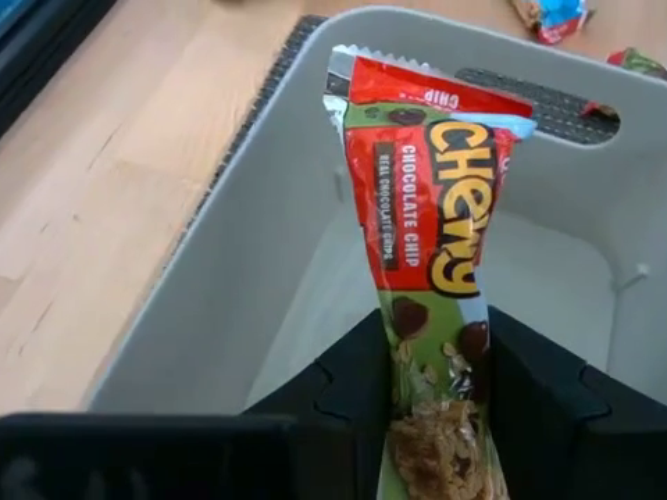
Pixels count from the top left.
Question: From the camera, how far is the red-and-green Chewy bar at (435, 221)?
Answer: 8.3 cm

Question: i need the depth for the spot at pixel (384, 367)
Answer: 8.4 cm

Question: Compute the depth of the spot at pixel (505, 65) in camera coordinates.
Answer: 14.2 cm

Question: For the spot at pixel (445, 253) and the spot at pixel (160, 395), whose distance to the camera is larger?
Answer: the spot at pixel (160, 395)

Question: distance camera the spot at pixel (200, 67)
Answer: 25.5 cm

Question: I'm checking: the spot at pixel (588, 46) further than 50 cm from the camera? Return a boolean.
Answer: false

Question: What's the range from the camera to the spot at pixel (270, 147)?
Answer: 13.4 cm

